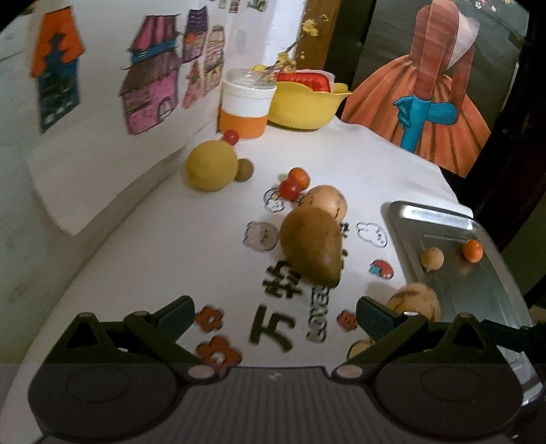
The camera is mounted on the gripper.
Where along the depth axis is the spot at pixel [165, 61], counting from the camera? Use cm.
17.7
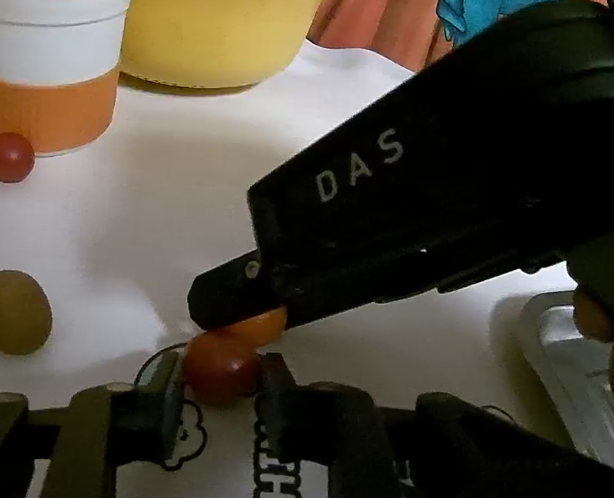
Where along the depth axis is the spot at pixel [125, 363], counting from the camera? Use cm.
16.9
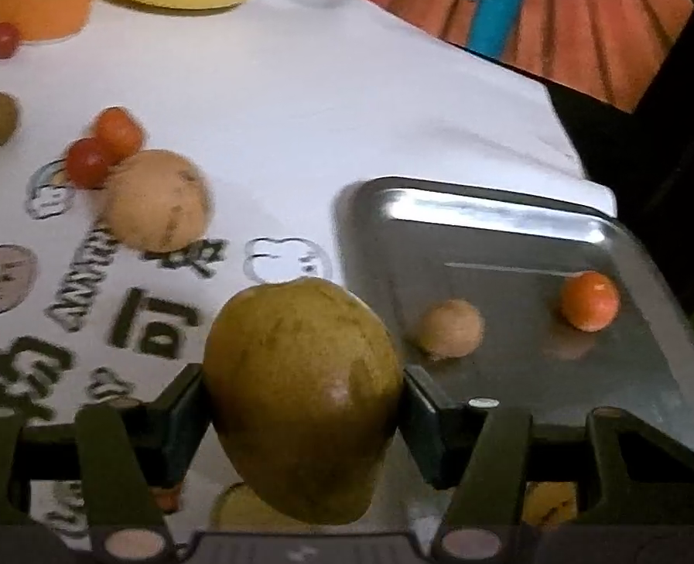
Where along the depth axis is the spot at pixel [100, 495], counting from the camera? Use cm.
7.1
